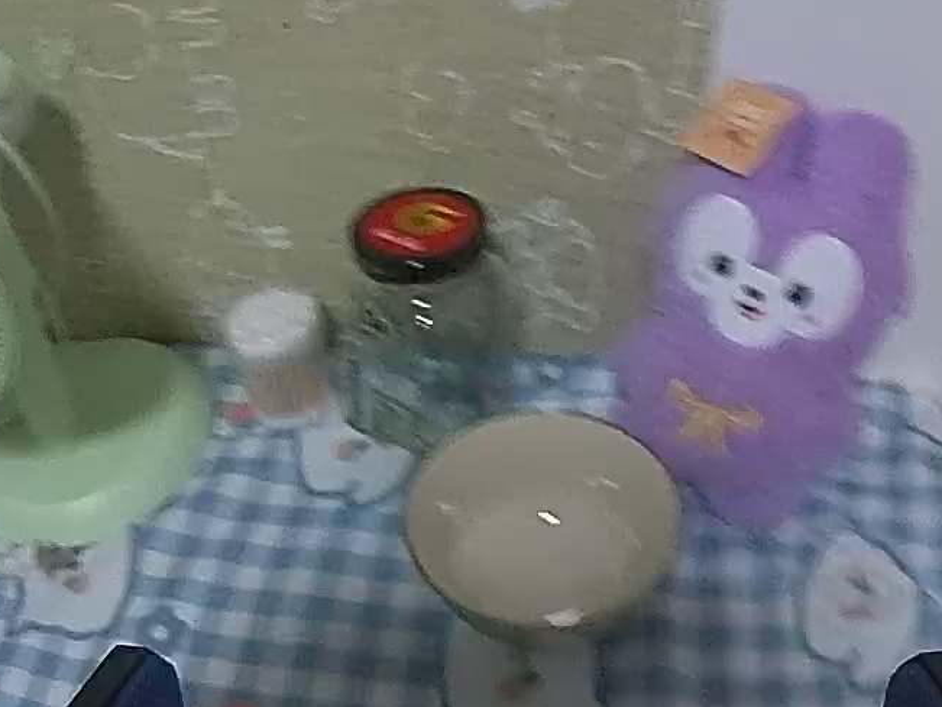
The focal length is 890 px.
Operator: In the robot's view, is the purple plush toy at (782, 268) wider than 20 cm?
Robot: nope
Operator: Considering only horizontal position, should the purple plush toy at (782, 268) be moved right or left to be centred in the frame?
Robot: left
